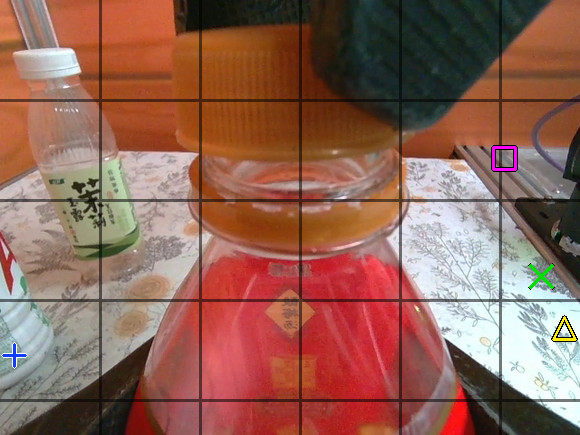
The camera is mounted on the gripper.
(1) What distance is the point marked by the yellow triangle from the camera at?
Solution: Around 28.2 centimetres.
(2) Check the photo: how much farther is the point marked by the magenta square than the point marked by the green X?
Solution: The point marked by the magenta square sits 24.3 centimetres further back.
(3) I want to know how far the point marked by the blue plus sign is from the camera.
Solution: I'd say 23.6 centimetres.
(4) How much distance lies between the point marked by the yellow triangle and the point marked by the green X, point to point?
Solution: Just about 6.6 centimetres.
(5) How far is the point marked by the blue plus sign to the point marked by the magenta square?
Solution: That's roughly 66.7 centimetres.
